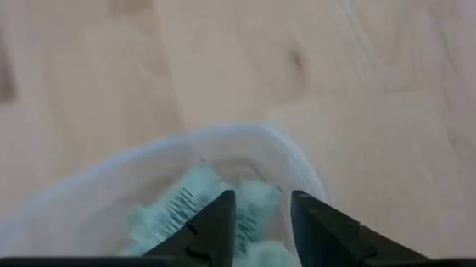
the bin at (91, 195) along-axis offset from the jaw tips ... 4cm
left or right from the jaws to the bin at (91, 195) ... left
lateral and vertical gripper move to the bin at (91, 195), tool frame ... 9cm to the left, 2cm down
